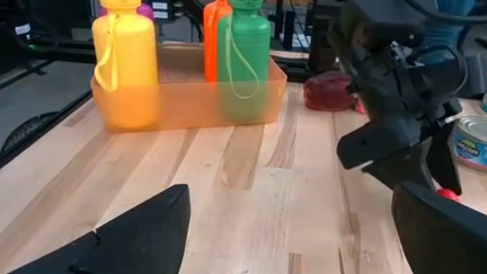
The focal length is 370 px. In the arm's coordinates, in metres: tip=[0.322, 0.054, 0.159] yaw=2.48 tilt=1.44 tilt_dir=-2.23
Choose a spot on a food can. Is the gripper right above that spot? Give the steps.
Food can: pixel (486, 139)
Spot straight below the gripper: below the image
Offset right in the image ≈ 0.258 m
Offset up in the image ≈ 0.301 m
Image right, in the arm's axes = (cos(yaw), sin(yaw)) = (cos(2.48), sin(2.48)) = (-0.789, 0.614)
Image up, in the arm's axes = (-sin(yaw), cos(yaw)) = (-0.614, -0.789)
Move = offset right × image right + offset up × image up = 0.258 × (-0.789, 0.614) + 0.301 × (-0.614, -0.789) = (-0.388, -0.079) m
New position = tip + move = (0.322, 0.054) + (-0.388, -0.079) = (-0.066, -0.025) m
Distance to move = √((-0.388)² + (-0.079)²) = 0.396 m
Lined up (within 0.02 m)? 0.396 ≥ 0.02, so no
